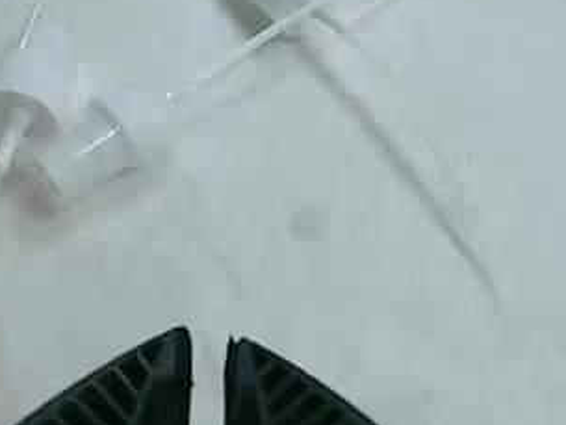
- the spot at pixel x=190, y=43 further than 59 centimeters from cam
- nope
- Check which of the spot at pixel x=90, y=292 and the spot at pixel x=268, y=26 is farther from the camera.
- The more distant is the spot at pixel x=268, y=26.
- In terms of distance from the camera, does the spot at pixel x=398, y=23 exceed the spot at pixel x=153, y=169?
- yep
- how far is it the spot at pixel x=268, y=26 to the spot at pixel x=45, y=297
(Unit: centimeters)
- approx 12.3 centimeters
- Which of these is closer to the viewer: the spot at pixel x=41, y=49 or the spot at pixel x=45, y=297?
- That's the spot at pixel x=45, y=297.
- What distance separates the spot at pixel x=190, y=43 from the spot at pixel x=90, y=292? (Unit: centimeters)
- Just about 9.9 centimeters.
